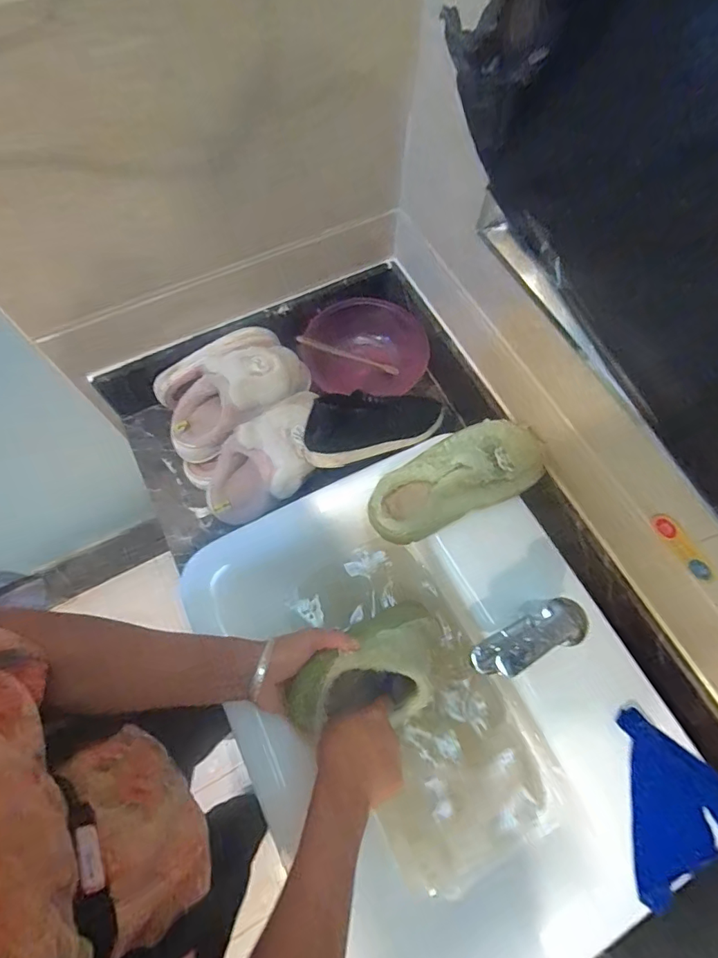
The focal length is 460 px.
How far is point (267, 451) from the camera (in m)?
0.58
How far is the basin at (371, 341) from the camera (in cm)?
77.4
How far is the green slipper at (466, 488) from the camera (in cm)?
58.3
